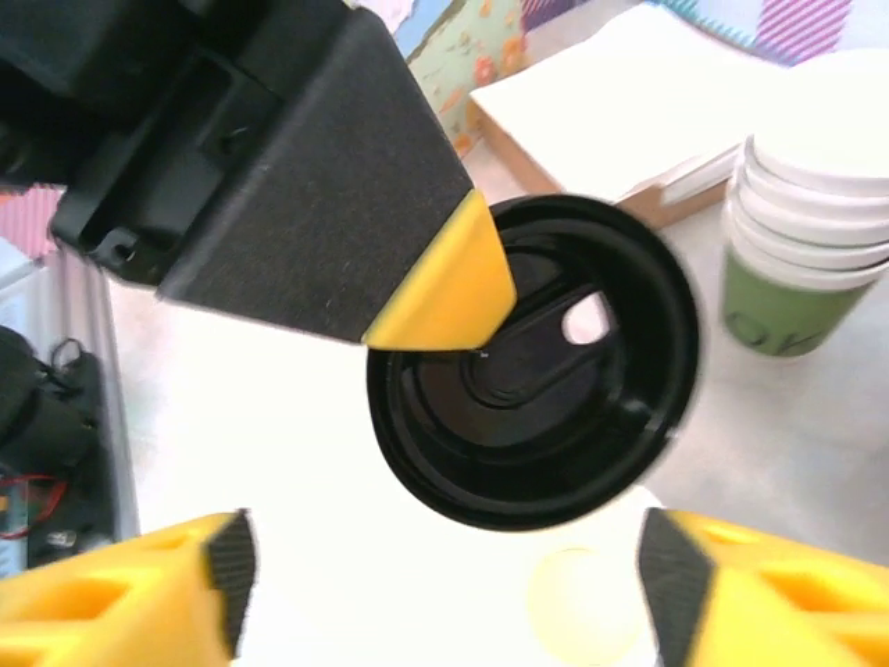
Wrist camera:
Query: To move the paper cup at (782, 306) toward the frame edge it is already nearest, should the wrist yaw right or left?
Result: left
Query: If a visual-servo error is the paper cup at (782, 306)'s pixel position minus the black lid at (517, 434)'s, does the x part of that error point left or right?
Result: right
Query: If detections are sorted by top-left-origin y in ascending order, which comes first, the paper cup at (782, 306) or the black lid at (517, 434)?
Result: the paper cup
